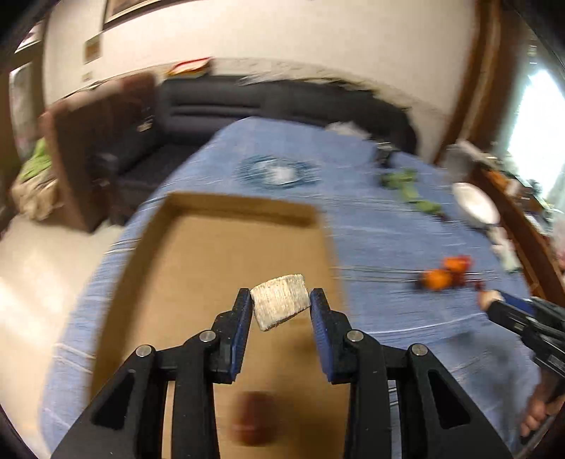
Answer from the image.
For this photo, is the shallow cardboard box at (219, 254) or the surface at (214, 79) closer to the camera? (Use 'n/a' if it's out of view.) The shallow cardboard box at (219, 254).
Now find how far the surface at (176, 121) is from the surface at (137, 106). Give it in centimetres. 35.3 cm.
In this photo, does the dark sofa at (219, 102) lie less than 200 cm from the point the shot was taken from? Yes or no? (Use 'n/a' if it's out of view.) Yes.
